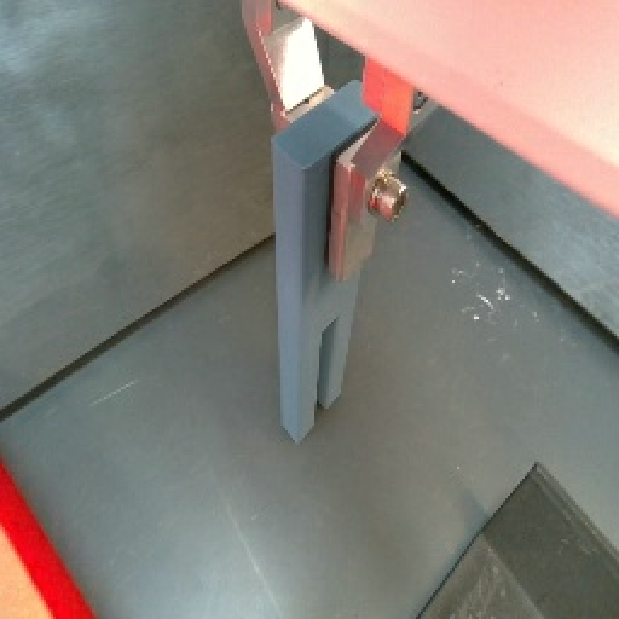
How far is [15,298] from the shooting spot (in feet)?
0.748

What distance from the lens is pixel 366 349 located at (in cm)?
25.9

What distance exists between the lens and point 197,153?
0.885ft

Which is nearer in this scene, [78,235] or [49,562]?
[49,562]

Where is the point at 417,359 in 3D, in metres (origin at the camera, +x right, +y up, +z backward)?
(0.077, -0.024, -0.255)

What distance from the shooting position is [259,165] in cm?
29.2

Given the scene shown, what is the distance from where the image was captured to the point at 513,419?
234mm

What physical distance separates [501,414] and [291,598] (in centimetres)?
15.1

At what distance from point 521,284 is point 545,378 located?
0.062 meters

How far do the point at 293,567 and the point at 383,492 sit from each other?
0.191 feet

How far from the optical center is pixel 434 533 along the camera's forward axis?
0.204m

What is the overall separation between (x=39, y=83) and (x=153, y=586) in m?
0.227

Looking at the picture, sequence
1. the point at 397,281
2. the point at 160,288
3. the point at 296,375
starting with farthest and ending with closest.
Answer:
the point at 397,281, the point at 160,288, the point at 296,375

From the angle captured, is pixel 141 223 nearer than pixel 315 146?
No

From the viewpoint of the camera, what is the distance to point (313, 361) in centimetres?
18.7

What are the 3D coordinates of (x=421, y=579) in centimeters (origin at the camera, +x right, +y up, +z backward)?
(6.2, -10.3, -19.3)

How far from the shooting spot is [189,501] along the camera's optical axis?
0.694 feet

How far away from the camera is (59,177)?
0.234m

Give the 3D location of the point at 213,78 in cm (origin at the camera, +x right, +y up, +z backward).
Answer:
(-6.4, 12.6, -27.1)

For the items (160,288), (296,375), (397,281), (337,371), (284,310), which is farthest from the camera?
(397,281)

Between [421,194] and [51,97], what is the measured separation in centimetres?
27.9

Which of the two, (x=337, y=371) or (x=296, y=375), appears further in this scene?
(x=337, y=371)

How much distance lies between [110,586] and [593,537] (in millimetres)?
232
